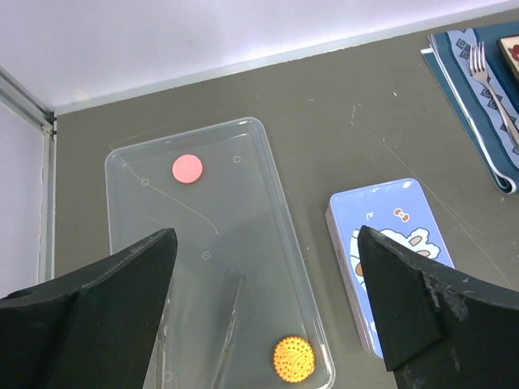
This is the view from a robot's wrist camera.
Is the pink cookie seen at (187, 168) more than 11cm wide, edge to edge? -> no
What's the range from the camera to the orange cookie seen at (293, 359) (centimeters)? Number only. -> 36.3
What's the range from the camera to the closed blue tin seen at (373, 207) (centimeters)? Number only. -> 38.7
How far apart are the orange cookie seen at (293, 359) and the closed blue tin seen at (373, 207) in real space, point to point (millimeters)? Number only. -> 203
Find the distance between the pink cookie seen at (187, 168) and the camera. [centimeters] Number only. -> 47.4
